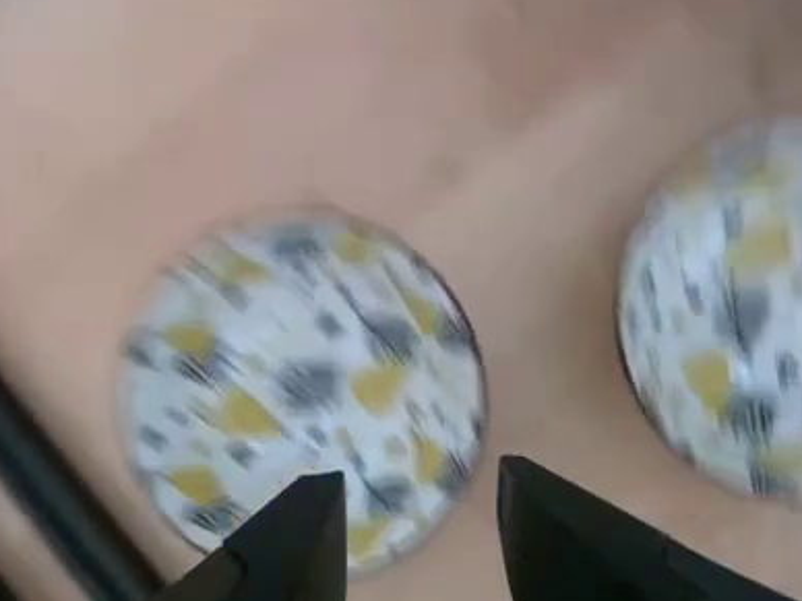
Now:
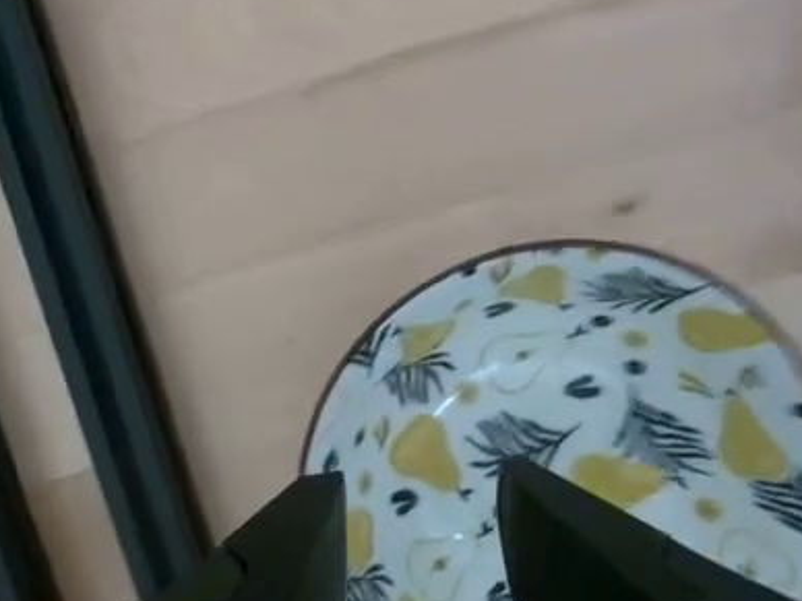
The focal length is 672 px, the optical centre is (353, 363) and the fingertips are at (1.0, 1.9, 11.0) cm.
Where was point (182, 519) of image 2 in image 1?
[94, 524]
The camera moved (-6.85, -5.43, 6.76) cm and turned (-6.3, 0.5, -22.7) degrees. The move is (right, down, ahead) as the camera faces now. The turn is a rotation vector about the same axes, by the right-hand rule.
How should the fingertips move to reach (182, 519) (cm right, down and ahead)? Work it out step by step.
In image 1: (94, 524)
Lens distortion: small
Without the rotation = (94, 524) rotated by (6.3, -0.5, 22.7) degrees = (63, 338)
Disparity in y = 338 - 519 = -181 px
Pixels from centre = 338 - 363 = -25 px
Depth = (focal length * move down - pixels from centre * move ahead) / disparity = (672 * (-5.43) - (-25) * 6.76) / (-181) = (-3648.96 - (-169)) / (-181) = -3479.96 / (-181) = 19.2 cm
Right of the camera = (x - centre x) * depth / focal length = (182 - 353) * 19.2 / 672 = -4.9 cm
Down from the camera = (y - centre y) * depth / focal length = (519 - 363) * 19.2 / 672 = 4.5 cm
From the fingertips = (right, down, depth) - fingertips = (-4.9, 4.5, 19.2) - (1.0, 1.9, 11.0) = (-5.9, 2.6, 8.2) cm
Between the fingers? no
